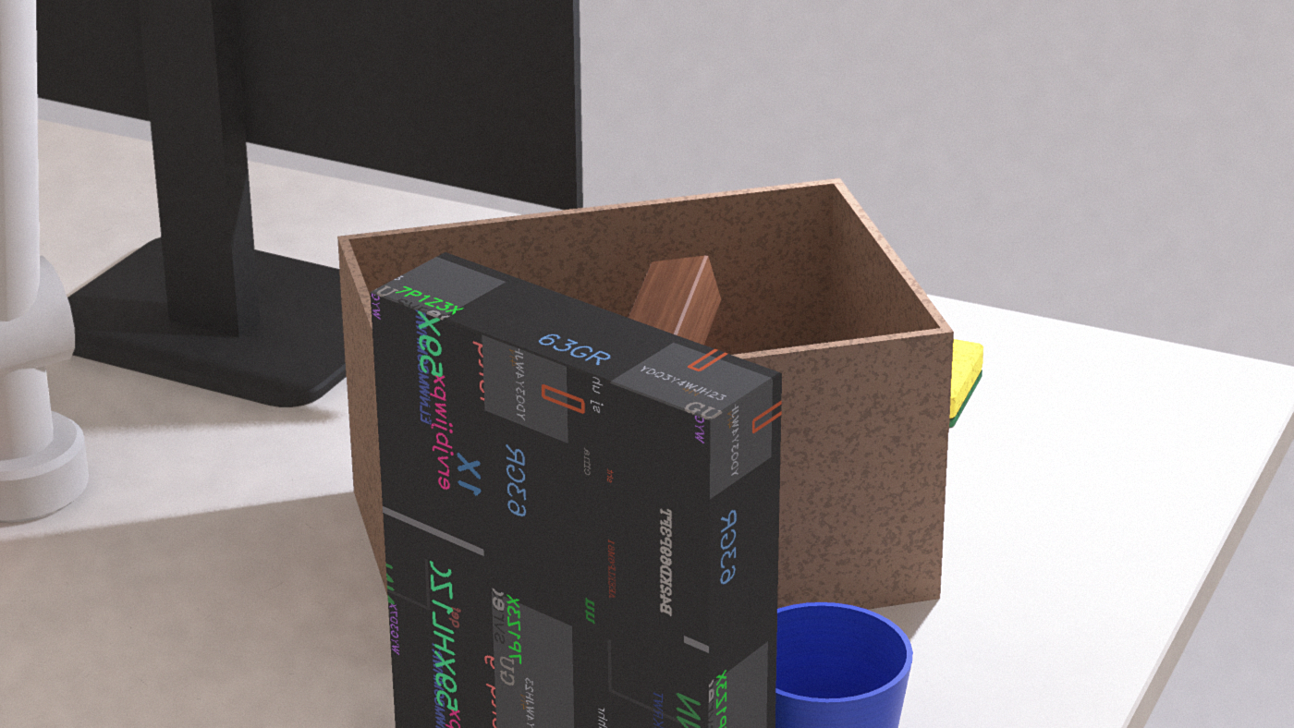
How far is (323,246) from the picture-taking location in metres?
2.017

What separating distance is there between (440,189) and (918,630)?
2.574 m

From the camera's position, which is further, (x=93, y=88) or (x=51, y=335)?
(x=93, y=88)

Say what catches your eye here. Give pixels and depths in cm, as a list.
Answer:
- monitor (310, 97): 179.7 cm

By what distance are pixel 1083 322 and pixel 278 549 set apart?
221.0cm

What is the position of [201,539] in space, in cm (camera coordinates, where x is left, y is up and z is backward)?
(25.9, -10.2, -167.9)

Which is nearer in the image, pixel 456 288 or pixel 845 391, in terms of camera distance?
pixel 456 288

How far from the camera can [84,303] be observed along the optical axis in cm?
192.1

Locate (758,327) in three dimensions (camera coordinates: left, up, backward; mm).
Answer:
(-67, 22, -1737)

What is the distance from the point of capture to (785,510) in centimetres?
156.6

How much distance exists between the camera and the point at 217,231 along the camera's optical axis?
184.5cm

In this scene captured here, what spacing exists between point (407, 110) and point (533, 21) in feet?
0.383

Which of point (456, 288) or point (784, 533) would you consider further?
point (784, 533)

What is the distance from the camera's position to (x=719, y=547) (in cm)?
128.4

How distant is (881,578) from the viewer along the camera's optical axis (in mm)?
1603

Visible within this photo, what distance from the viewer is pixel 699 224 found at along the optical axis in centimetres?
169.3

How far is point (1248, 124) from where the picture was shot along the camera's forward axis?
428.2 cm

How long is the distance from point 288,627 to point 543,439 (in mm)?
337
